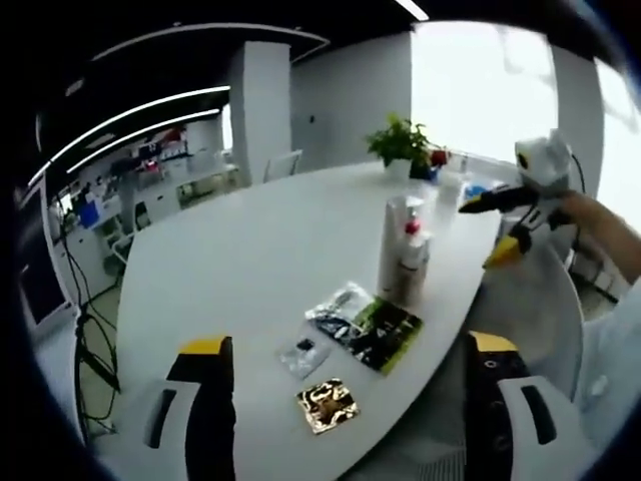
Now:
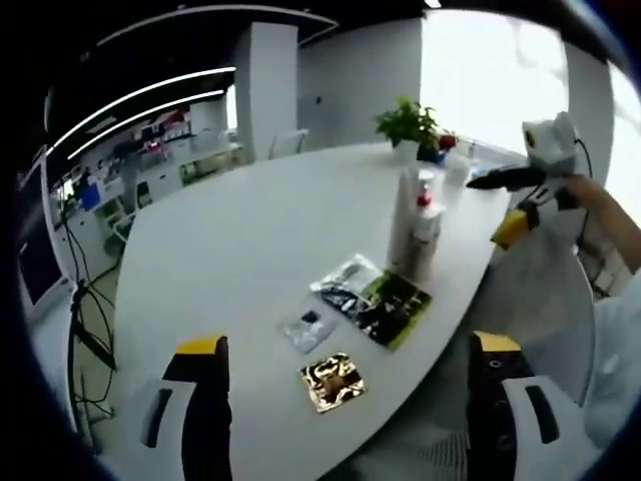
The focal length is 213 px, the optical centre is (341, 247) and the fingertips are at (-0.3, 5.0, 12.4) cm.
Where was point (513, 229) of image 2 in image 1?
[504, 257]
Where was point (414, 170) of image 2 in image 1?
[401, 199]
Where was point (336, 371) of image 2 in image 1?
[330, 396]
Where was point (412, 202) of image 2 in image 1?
[399, 231]
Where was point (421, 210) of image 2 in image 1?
[409, 238]
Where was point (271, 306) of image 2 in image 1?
[268, 333]
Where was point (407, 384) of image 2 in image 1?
[399, 405]
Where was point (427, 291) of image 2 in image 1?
[418, 315]
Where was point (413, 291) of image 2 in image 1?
[404, 315]
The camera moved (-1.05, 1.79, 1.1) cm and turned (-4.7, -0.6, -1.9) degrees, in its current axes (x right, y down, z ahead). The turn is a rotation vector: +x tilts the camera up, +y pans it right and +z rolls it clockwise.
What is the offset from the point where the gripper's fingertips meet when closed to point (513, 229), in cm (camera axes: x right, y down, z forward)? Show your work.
In image 1: (504, 257)
Lens distortion: too large to triangulate
Estimated depth: about 18.7 cm
Right of the camera: about 19.9 cm
Down from the camera: about -2.0 cm
From the fingertips = (right, down, depth) - fingertips = (19.9, -2.0, 18.7) - (-0.3, 5.0, 12.4) = (20.2, -7.0, 6.3) cm
Is that point where the fingertips would close? no
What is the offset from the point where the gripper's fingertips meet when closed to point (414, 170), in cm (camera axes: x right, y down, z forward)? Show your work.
In image 1: (401, 199)
Lens distortion: too large to triangulate
Estimated depth: about 26.0 cm
Right of the camera: about 9.7 cm
Down from the camera: about -10.2 cm
From the fingertips = (right, down, depth) - fingertips = (9.7, -10.2, 26.0) - (-0.3, 5.0, 12.4) = (10.0, -15.2, 13.6) cm
Is that point where the fingertips would close? no
